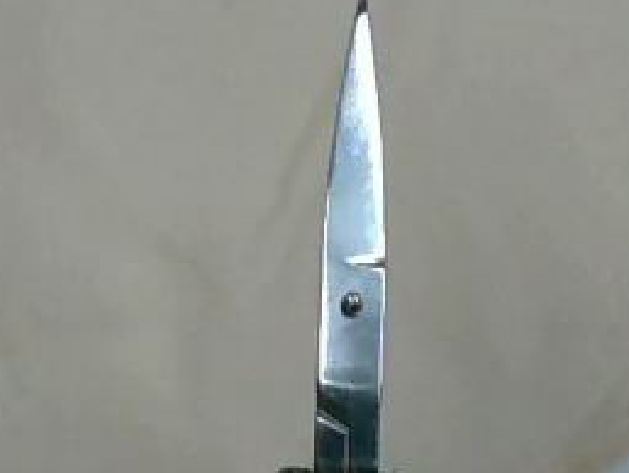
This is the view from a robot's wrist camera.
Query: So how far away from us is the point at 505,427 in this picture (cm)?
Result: Approximately 31.5 cm.
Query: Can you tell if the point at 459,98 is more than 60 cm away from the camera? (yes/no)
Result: No.
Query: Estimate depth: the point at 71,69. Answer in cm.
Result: Maybe 29.6 cm.
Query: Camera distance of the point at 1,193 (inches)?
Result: Maybe 11.3 in.
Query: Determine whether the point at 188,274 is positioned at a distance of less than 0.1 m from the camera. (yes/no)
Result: No.
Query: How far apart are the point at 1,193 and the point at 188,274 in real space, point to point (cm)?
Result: Just about 5.9 cm.
